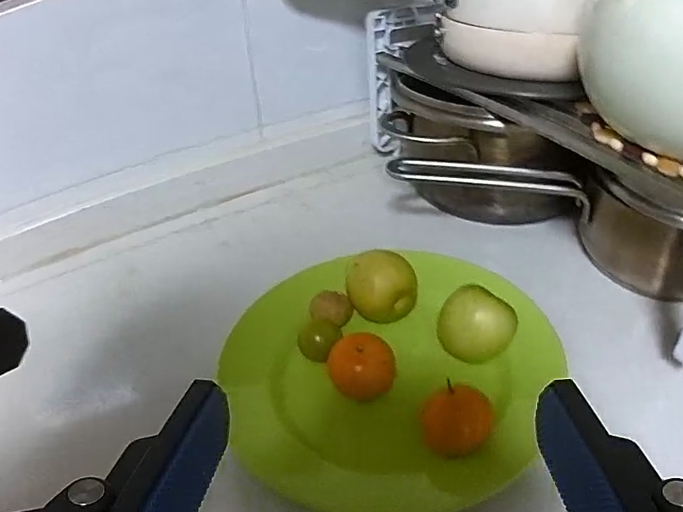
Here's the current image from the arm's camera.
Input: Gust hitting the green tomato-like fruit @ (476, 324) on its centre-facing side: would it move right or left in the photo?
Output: right
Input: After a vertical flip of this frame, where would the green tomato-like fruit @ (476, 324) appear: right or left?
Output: right
